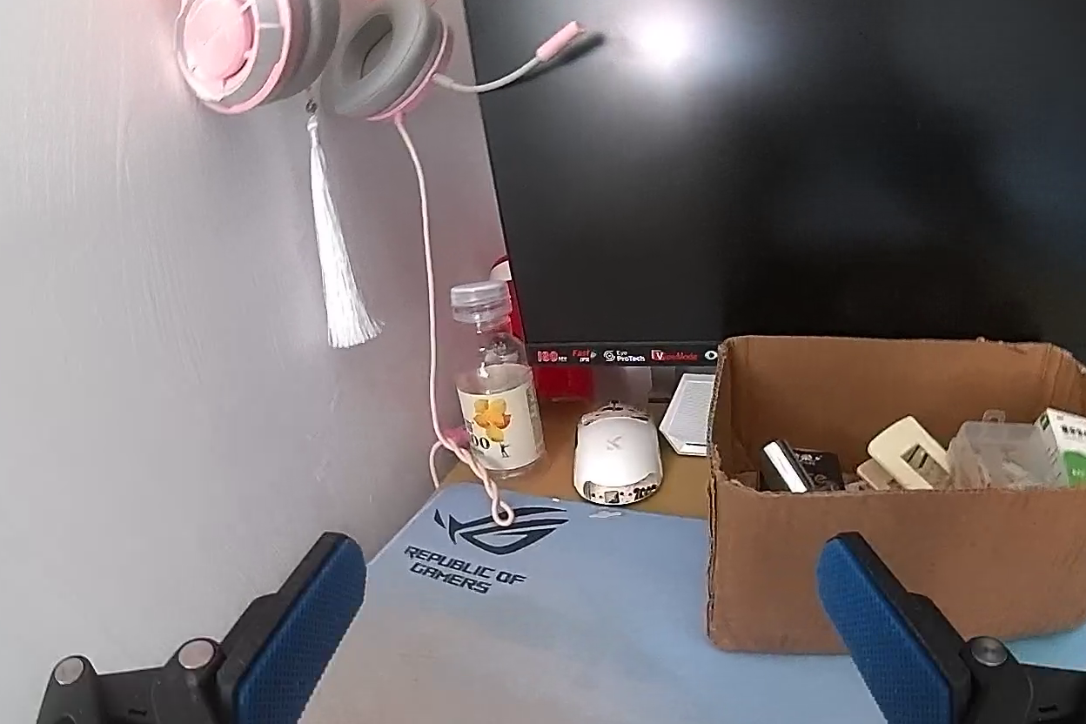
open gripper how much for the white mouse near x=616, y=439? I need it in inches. 2.4 in
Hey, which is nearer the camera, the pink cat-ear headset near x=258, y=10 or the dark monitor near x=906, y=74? the pink cat-ear headset
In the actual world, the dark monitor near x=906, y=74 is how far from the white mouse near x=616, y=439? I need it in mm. 303 mm
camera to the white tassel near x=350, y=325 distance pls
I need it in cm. 32.2 cm
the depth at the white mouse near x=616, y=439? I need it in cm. 37.9 cm
